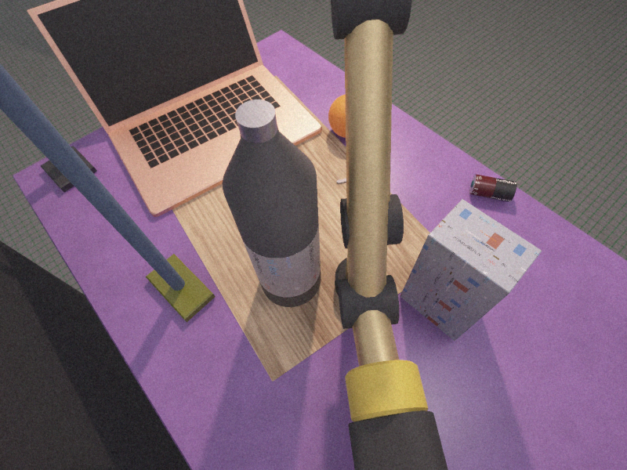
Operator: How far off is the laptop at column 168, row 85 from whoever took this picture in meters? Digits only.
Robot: 0.711
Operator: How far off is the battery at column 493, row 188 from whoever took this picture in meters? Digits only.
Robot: 0.585
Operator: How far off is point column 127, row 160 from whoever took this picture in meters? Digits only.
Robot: 0.661
